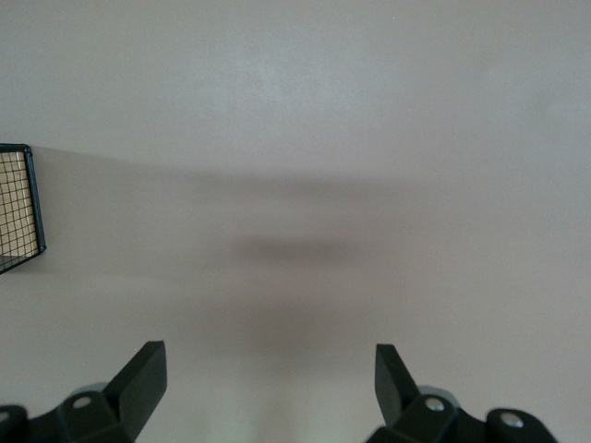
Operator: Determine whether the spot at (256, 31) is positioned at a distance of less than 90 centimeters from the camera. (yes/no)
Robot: yes
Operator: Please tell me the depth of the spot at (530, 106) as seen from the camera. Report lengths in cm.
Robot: About 50.5 centimeters from the camera.
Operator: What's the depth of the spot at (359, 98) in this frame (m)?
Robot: Its depth is about 0.493 meters.
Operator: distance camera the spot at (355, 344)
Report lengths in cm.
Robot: I'd say 59.4 centimeters.
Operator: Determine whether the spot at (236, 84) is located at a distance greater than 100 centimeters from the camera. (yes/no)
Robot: no
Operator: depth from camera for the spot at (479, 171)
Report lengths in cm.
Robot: Maybe 52.6 centimeters.
